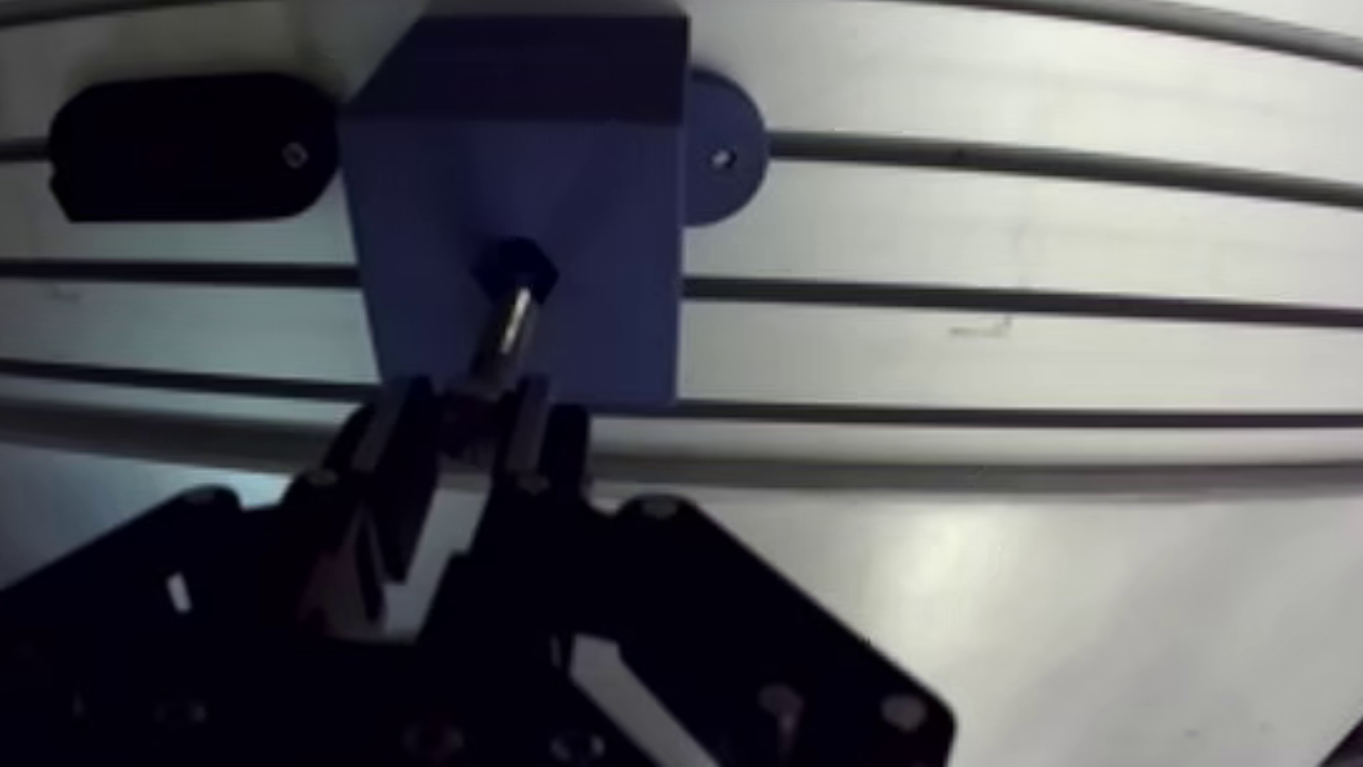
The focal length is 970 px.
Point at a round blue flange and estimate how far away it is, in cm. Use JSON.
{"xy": [722, 119], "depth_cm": 25.6}
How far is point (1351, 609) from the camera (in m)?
0.37
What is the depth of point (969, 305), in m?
0.30
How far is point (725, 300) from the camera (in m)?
0.30
